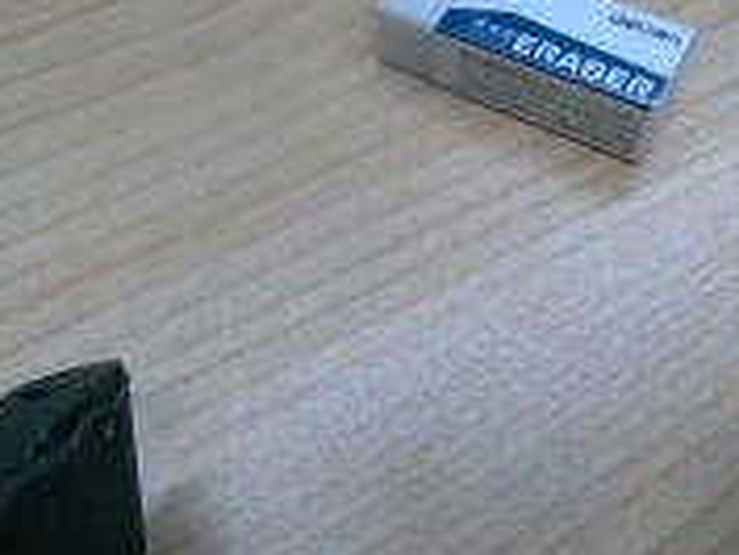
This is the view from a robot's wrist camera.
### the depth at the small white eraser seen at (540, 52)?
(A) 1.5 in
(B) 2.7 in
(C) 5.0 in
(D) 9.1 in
(C) 5.0 in

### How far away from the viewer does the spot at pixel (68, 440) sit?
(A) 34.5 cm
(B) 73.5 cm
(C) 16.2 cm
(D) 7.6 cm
(D) 7.6 cm

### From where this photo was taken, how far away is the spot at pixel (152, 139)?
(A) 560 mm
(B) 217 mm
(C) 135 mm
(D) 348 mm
(C) 135 mm

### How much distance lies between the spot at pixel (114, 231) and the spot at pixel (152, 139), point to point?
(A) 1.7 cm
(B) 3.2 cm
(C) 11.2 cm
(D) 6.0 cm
(A) 1.7 cm

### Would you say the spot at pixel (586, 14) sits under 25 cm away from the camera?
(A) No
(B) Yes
(B) Yes

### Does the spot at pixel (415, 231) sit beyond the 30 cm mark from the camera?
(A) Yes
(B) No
(B) No

